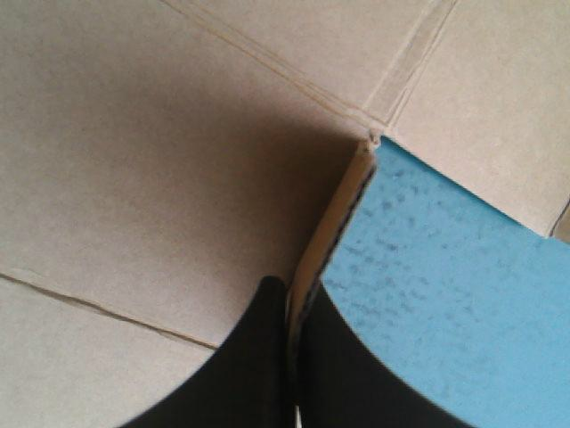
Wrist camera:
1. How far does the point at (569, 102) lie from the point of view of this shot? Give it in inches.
Approx. 7.5 inches
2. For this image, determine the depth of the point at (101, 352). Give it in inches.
Approx. 6.3 inches
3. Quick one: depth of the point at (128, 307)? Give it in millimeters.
Approx. 158 millimeters
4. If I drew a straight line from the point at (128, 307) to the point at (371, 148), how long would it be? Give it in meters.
Approx. 0.106 meters
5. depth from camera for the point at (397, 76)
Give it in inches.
Approx. 6.4 inches
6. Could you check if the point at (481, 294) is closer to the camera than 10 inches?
Yes
